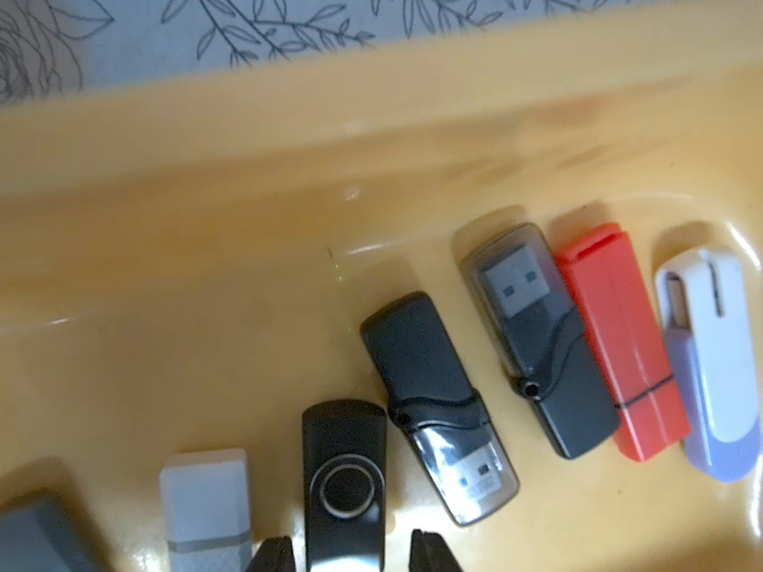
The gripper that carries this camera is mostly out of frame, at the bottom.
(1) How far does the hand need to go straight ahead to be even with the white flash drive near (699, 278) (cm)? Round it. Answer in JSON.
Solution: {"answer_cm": 3}
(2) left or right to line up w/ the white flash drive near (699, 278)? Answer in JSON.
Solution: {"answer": "right"}
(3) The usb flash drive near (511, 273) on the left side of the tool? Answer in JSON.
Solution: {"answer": false}
